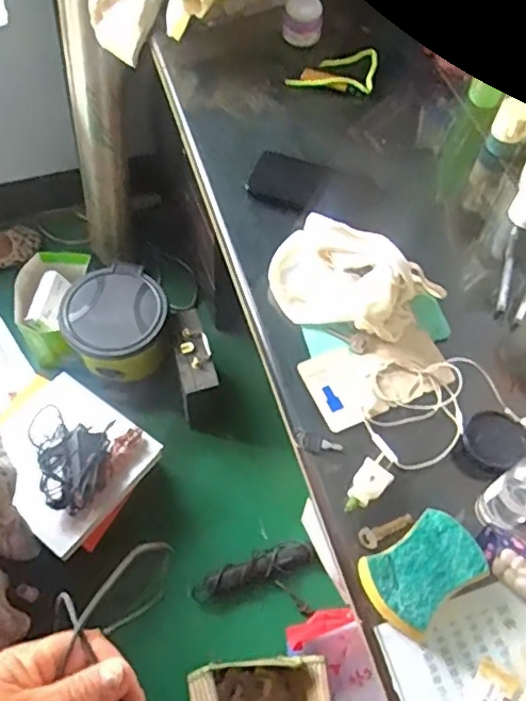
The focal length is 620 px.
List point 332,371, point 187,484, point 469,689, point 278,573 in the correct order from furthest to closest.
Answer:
point 187,484 → point 278,573 → point 332,371 → point 469,689

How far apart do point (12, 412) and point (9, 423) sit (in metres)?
0.034

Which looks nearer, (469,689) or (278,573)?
(469,689)

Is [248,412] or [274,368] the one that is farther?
[248,412]

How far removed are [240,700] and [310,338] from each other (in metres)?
0.851

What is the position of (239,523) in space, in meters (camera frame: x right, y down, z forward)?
(-0.055, 0.397, 1.411)

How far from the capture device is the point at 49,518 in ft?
3.926

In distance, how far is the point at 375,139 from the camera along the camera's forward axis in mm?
1191

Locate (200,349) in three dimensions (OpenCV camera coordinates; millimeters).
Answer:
(-138, -1, 1369)

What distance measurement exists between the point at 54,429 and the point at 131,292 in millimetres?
335

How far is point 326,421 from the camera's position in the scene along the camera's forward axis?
0.644 m

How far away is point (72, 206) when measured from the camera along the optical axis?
1702mm

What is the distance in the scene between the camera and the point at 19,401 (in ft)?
4.524

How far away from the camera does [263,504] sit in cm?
141.1

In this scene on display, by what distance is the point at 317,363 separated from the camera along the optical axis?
674 mm

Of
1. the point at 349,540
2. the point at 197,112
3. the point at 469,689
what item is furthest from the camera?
the point at 197,112

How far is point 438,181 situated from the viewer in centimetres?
107.1

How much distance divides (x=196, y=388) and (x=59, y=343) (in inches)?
13.79

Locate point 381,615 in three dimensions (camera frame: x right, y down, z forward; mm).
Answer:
(105, 233, 541)

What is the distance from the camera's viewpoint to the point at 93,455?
116.9 centimetres

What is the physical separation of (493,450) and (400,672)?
0.764ft

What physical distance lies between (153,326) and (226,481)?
400 millimetres

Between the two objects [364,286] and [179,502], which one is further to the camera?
[179,502]
